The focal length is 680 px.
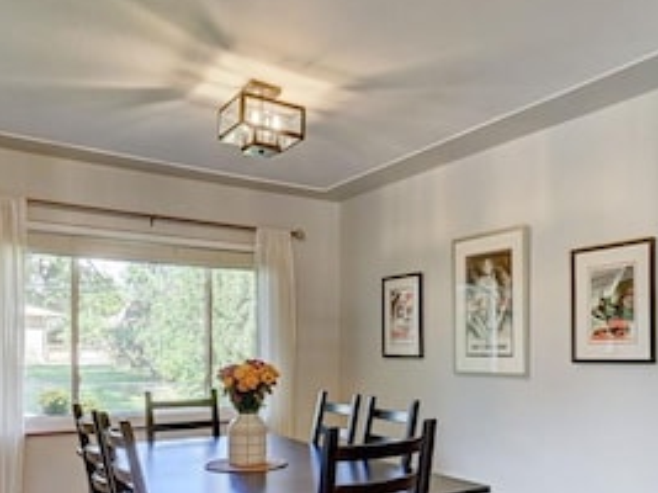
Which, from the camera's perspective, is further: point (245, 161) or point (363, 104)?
point (245, 161)

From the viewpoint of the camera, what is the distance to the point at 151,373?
15.1ft

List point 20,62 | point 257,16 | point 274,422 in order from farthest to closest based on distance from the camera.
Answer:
1. point 274,422
2. point 20,62
3. point 257,16

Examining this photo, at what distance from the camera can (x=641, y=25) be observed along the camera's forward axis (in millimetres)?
2414

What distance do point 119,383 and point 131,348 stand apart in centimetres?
23

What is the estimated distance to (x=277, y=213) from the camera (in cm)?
512

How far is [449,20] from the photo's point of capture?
253 centimetres

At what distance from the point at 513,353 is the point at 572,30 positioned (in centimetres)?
171

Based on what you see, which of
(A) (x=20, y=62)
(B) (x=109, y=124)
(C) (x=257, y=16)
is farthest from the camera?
(B) (x=109, y=124)

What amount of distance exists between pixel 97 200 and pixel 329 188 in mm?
1478

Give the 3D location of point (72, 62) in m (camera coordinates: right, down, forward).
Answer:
(-0.99, -0.70, 3.09)

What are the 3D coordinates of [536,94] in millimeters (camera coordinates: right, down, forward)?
(953, -680, 3108)

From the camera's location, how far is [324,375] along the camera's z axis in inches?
203

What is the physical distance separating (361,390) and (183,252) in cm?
155

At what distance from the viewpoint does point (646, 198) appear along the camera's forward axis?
2869mm

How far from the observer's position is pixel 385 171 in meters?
4.47

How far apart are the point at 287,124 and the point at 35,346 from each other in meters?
2.34

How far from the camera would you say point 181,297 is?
4.79 metres

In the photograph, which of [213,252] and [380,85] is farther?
[213,252]

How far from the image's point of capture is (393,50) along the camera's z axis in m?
2.80

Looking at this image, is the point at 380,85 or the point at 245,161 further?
the point at 245,161

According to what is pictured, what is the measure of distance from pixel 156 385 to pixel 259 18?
9.13 ft

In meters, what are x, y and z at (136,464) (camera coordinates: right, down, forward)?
(-0.62, 0.73, 2.31)
